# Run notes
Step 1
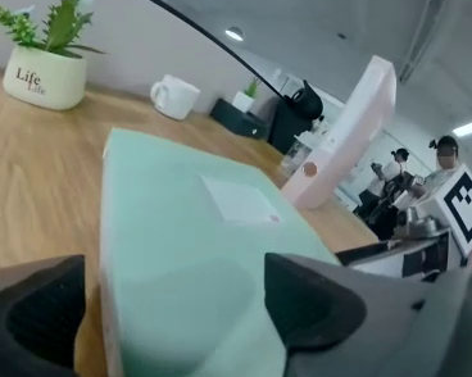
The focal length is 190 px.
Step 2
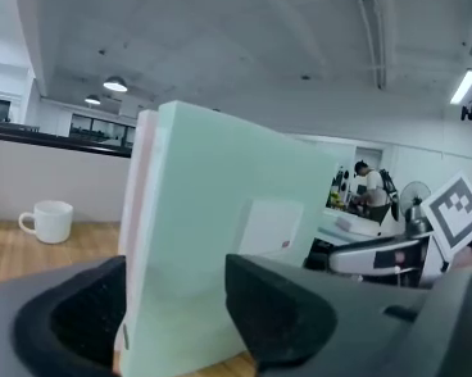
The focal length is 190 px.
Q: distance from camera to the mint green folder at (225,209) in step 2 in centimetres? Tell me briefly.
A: Close to 16.3 centimetres.
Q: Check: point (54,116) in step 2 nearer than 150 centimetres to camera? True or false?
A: False
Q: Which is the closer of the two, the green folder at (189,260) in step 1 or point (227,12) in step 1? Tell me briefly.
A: It's the green folder at (189,260) in step 1.
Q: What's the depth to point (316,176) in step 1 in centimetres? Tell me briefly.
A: About 36.7 centimetres from the camera.
